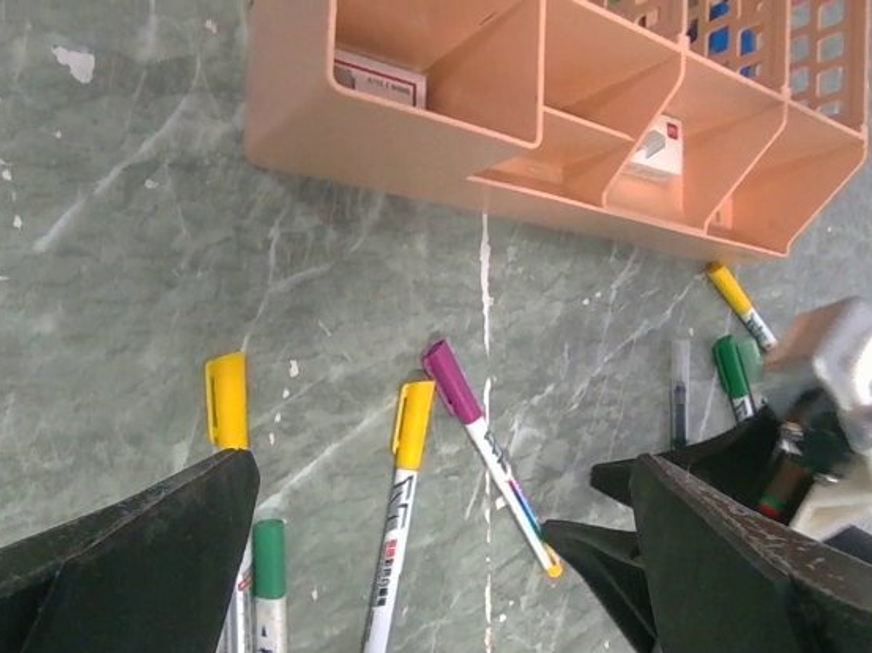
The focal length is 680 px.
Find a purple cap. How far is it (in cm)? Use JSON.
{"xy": [440, 363], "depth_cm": 32.0}
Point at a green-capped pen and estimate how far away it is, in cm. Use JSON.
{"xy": [724, 347], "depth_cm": 44.4}
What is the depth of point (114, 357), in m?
0.250
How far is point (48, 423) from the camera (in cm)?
23.8
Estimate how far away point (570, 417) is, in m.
0.378
